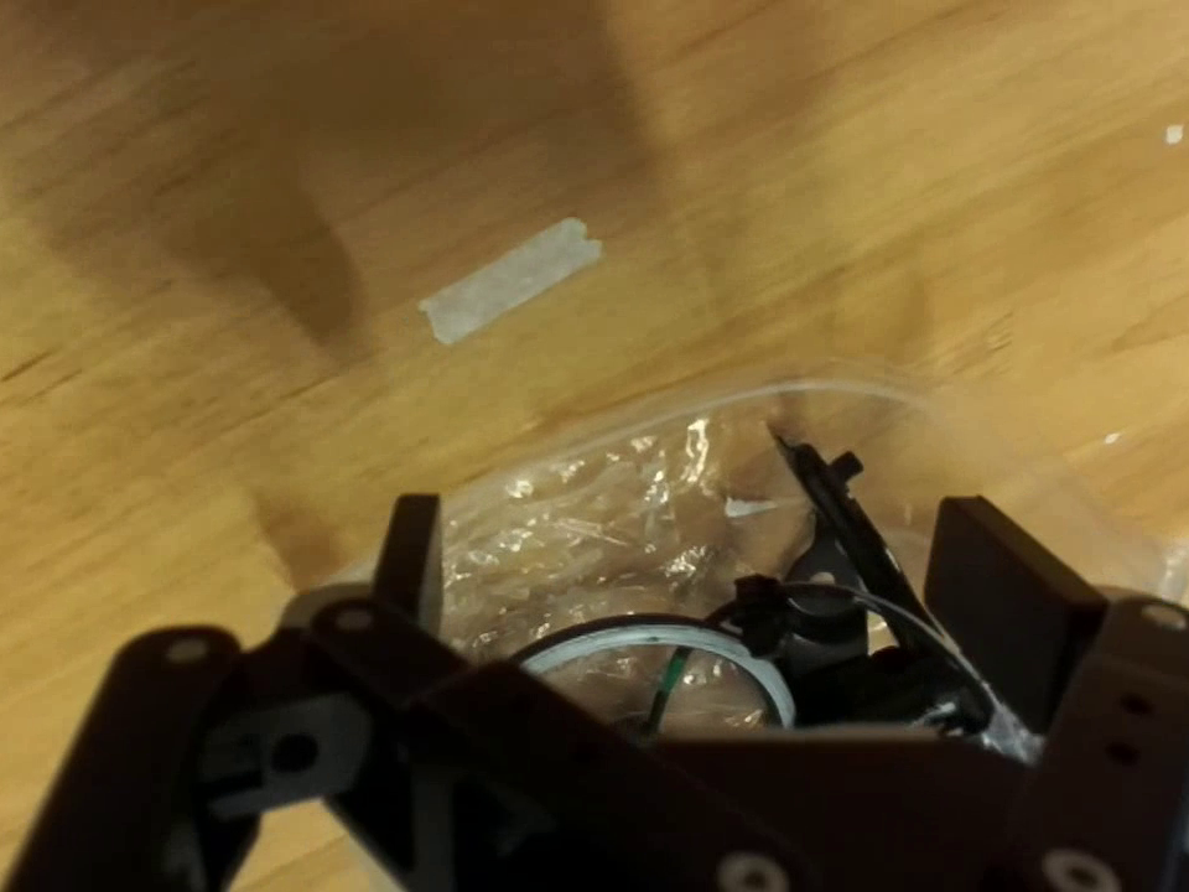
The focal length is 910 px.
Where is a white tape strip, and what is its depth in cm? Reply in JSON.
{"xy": [512, 281], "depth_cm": 19.9}
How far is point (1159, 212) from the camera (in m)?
0.246
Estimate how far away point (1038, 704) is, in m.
0.131
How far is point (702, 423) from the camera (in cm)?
24.2
